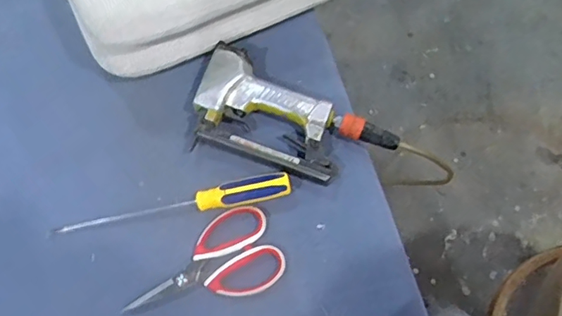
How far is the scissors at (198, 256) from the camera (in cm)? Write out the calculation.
Edge pixels: (125, 306), (276, 282)
Actual span across the line of sight: about 17.8 cm
Span in pixels = sqrt((276 - 125)^2 + (306 - 282)^2) = 153 px
Focal length: about 520 px
Depth = focal length * actual span / span in pixels = 520 * 17.8 / 153 = 60.5 cm
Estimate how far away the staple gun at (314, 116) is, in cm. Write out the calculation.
Edge pixels: (206, 67), (396, 148)
Actual span across the line of sight: about 25.6 cm
Span in pixels = sqrt((396 - 206)^2 + (148 - 67)^2) = 207 px
Depth = focal length * actual span / span in pixels = 520 * 25.6 / 207 = 64.3 cm
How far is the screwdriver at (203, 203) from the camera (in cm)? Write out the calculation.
Edge pixels: (53, 233), (289, 180)
Actual span across the line of sight: about 28.9 cm
Span in pixels = sqrt((289 - 53)^2 + (233 - 180)^2) = 242 px
Depth = focal length * actual span / span in pixels = 520 * 28.9 / 242 = 62.1 cm
